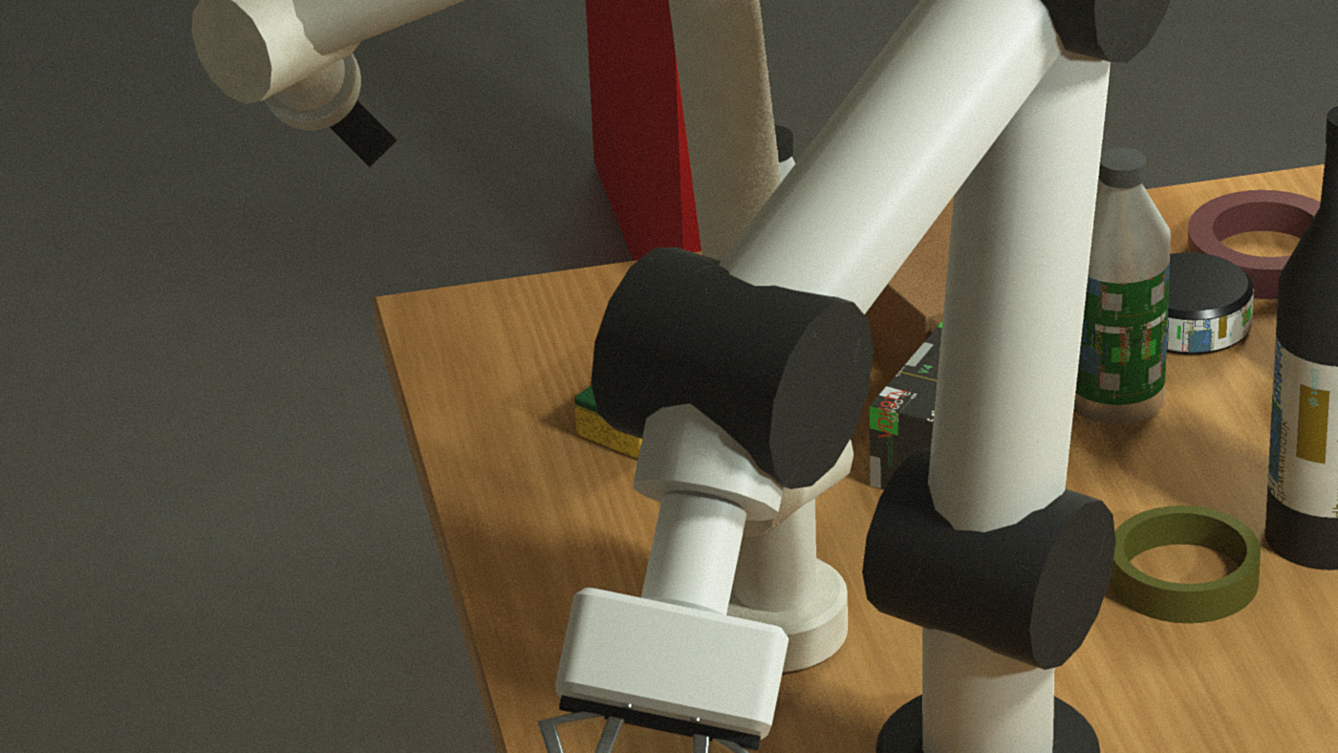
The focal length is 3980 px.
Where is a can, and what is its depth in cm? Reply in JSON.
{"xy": [1207, 304], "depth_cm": 268.1}
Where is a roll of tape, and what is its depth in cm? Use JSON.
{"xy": [1180, 595], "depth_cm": 242.6}
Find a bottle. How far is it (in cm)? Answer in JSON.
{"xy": [1124, 298], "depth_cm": 257.3}
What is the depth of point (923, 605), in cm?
219.6
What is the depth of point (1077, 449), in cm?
260.2
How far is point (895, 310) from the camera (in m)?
2.670
